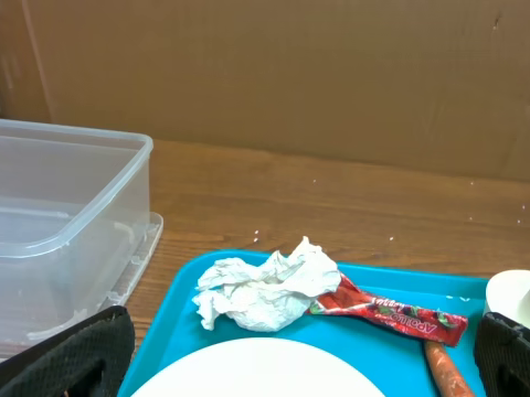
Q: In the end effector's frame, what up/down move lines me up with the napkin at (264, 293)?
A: For the arm to point straight at the napkin at (264, 293), its up/down shift in the end effector's frame is 11.4 centimeters down.
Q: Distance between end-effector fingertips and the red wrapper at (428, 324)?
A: About 22.3 centimeters straight-line.
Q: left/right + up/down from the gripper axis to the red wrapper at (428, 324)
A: Shift 9.8 centimeters to the right and 14.2 centimeters down.
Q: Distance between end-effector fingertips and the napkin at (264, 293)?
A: About 18.6 centimeters straight-line.
